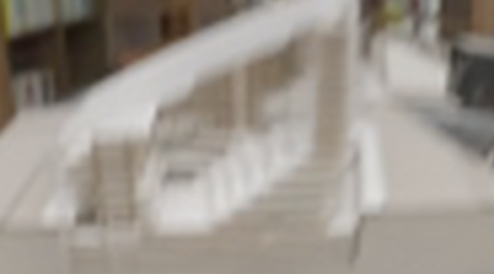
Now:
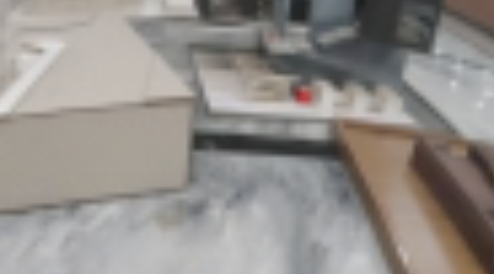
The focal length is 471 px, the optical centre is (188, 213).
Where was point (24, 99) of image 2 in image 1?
[387, 196]
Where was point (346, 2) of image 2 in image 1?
out of view
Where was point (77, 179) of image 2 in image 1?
[422, 270]
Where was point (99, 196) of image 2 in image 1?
out of view
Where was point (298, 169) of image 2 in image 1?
out of view
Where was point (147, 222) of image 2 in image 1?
out of view
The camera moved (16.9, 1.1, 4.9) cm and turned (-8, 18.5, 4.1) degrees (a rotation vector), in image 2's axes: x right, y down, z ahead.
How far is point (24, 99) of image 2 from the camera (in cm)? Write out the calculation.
Same point in image 1: (387, 196)
Lens distortion: too large to triangulate
Depth ≈ 35.5 cm
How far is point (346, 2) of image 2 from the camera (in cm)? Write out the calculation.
Same point in image 1: out of view, so can't triangulate
Depth ≈ 54.9 cm
